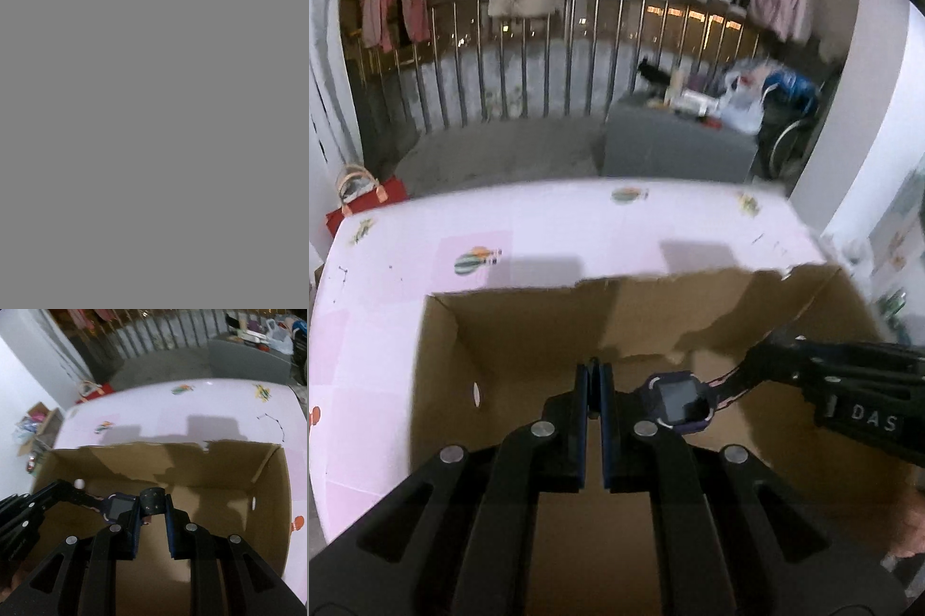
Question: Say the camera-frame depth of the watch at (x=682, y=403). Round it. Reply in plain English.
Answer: The depth of the watch at (x=682, y=403) is 0.17m.

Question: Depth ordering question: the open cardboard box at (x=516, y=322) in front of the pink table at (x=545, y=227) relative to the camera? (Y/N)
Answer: Y

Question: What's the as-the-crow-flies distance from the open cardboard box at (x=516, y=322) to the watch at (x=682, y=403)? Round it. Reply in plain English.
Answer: The open cardboard box at (x=516, y=322) and the watch at (x=682, y=403) are 0.11m apart.

